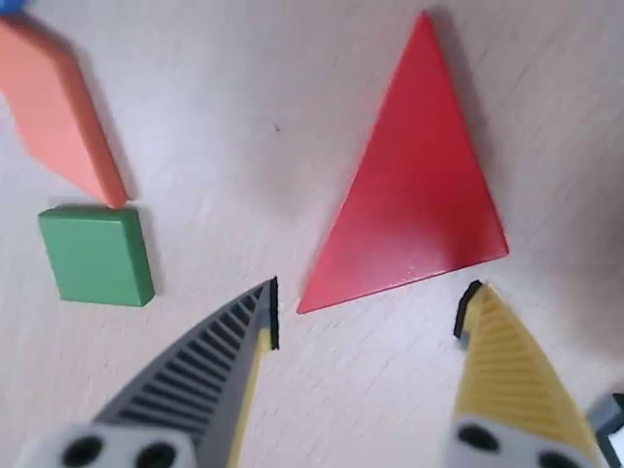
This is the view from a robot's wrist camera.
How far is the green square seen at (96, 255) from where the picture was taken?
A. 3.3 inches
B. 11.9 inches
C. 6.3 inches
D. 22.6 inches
C. 6.3 inches
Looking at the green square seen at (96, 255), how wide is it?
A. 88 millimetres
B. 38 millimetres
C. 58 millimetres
B. 38 millimetres
